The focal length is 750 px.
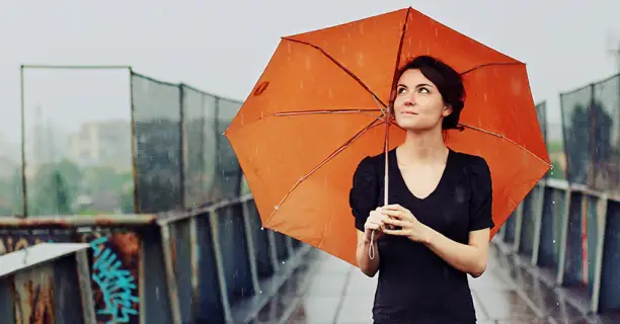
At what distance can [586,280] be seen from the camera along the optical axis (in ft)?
32.4

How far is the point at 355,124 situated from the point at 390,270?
0.92m

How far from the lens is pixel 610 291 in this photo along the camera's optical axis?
27.7ft

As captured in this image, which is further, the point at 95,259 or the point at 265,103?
the point at 95,259

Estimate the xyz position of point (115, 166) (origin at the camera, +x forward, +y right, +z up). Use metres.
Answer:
(12.66, -3.26, -0.08)

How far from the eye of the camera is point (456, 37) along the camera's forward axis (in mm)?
3305

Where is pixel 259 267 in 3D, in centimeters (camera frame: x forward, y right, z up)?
(1184, -79, -166)

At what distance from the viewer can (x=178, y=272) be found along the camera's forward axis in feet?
23.3

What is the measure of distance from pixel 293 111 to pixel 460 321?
132cm

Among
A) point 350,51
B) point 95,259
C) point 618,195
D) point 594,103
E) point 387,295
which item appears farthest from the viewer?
point 594,103

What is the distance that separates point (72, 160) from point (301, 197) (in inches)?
506

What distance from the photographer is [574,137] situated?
1150 centimetres

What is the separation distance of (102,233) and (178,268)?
0.83 meters

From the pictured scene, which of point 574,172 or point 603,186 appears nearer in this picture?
point 603,186

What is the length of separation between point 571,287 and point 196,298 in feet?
17.8

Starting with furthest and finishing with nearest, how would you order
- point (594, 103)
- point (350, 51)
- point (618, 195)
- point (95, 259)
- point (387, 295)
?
point (594, 103) → point (618, 195) → point (95, 259) → point (350, 51) → point (387, 295)

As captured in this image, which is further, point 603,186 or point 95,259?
point 603,186

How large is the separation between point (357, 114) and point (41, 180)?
5564 mm

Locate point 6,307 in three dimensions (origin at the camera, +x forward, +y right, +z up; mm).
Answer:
(3525, -1419, -680)

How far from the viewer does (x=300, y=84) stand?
3539 millimetres

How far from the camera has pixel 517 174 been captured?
3596mm

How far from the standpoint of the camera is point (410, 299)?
2.77 meters

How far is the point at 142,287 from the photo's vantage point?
6.71 metres
